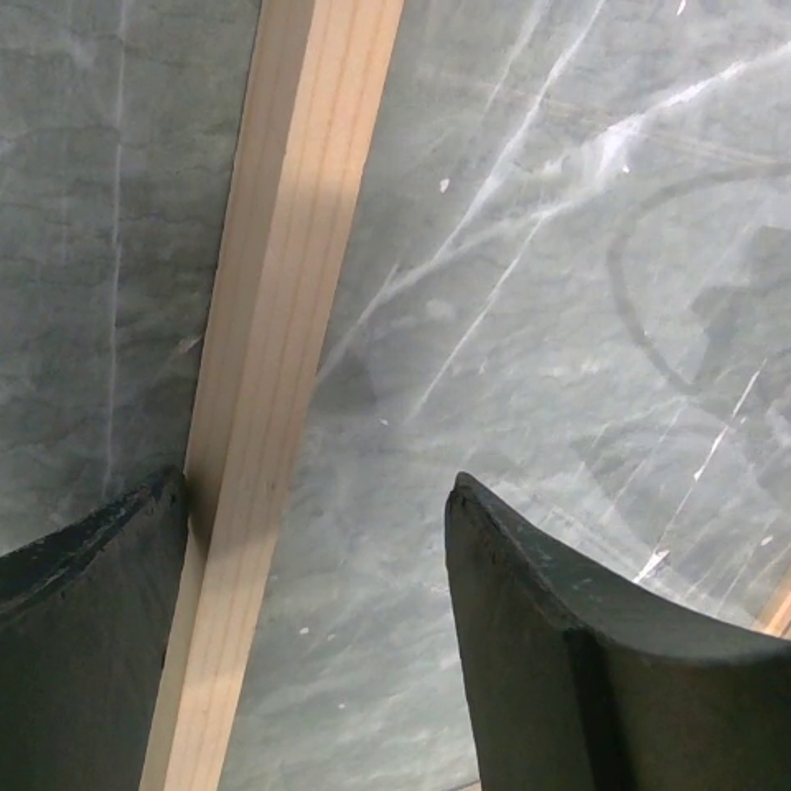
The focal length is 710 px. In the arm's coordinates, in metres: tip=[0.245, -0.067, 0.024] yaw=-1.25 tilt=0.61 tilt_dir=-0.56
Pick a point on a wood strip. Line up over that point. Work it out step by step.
Wood strip: at (325, 40)
Spot straight below the gripper: (282, 441)
Offset right in the image ~ 0.003 m
Offset up in the image ~ 0.083 m
Image right, in the arm's axes = (cos(yaw), sin(yaw)) = (cos(-1.25), sin(-1.25)) = (0.315, -0.949)
Image up, in the arm's axes = (-sin(yaw), cos(yaw)) = (0.949, 0.315)
Move = offset right * image right + offset up * image up = 0.003 * (0.315, -0.949) + 0.083 * (0.949, 0.315) = (0.080, 0.023) m
Goal = tip + move = (0.245, -0.067) + (0.080, 0.023) = (0.325, -0.044) m
Distance to move = sqrt(0.080**2 + 0.023**2) = 0.083 m
Lined up before the move (within 0.02 m)? 0.083 >= 0.02, so no
